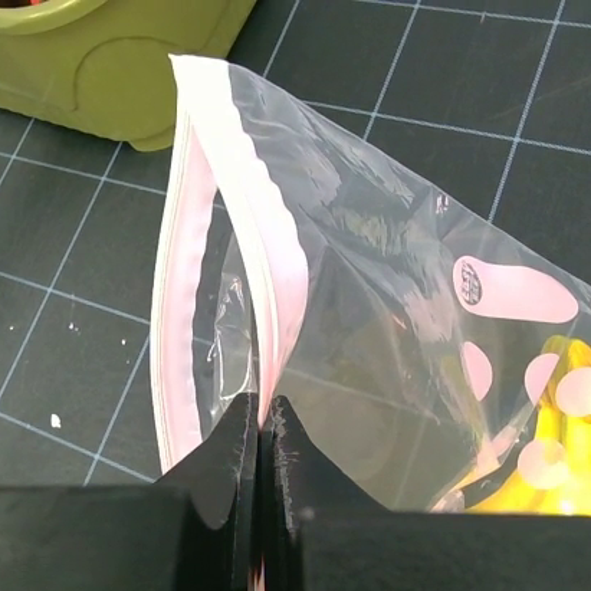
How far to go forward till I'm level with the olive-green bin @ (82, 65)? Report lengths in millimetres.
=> Ignoring sideways offset, the olive-green bin @ (82, 65) is ahead of the fingertips along the gripper's pointing direction by 293 mm.
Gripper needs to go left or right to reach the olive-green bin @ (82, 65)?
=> To grasp the olive-green bin @ (82, 65), the jaws have to slide left.
